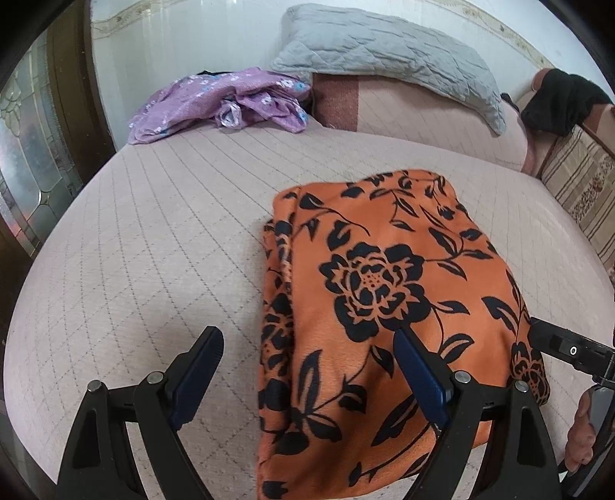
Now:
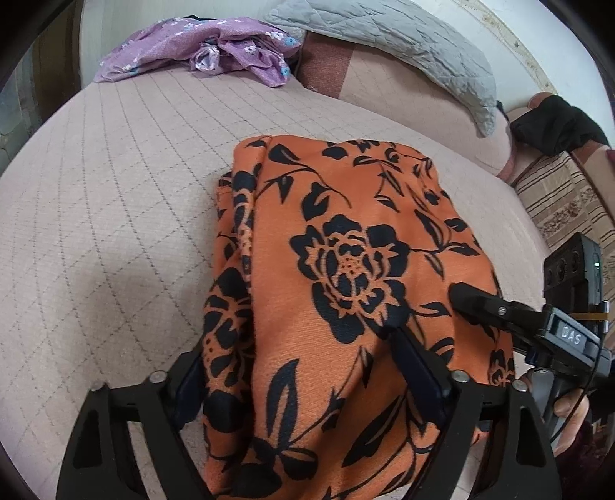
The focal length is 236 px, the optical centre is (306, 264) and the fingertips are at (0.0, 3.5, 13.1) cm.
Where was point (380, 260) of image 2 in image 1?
[398, 270]
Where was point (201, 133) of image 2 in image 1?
[241, 187]
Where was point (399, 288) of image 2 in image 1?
[417, 289]
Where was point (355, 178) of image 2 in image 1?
[372, 210]
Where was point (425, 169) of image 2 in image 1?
[438, 188]
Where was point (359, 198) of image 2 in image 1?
[376, 226]
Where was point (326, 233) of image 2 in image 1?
[350, 258]
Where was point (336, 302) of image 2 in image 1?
[354, 311]
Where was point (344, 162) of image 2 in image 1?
[362, 198]
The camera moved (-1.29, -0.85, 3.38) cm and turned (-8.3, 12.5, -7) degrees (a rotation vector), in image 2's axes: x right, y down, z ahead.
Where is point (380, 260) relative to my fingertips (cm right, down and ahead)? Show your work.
Same point in image 1: (398, 270)
Lens distortion: small
Without the rotation = (398, 270) rotated by (8.3, -12.5, 7) degrees = (344, 244)
Disparity in x = 344 - 380 = -36 px
Pixels from centre = 344 - 306 = 38 px
Depth = (focal length * move right - pixels from centre * move ahead) / disparity = (236 * (-1.29) - 38 * 3.38) / (-36) = (-304.44 - 128.44) / (-36) = -432.88 / (-36) = 12.0 cm
Right of the camera = (x - centre x) * depth / focal length = (380 - 306) * 12.0 / 236 = 3.8 cm
Down from the camera = (y - centre y) * depth / focal length = (260 - 264) * 12.0 / 236 = -0.2 cm
From the fingertips = (right, down, depth) - fingertips = (3.8, -0.2, 12.0) - (0.0, 3.5, 13.1) = (3.8, -3.7, -1.1) cm
Would the fingertips close on that exact spot? no
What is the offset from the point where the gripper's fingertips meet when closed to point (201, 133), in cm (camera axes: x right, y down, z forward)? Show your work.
Same point in image 1: (241, 187)
Lens distortion: too large to triangulate
Estimated depth ≈ 21.6 cm
Right of the camera ≈ -11.8 cm
Down from the camera ≈ -14.6 cm
From the fingertips = (right, down, depth) - fingertips = (-11.8, -14.6, 21.6) - (0.0, 3.5, 13.1) = (-11.8, -18.1, 8.5) cm
Would the fingertips close on that exact spot? no
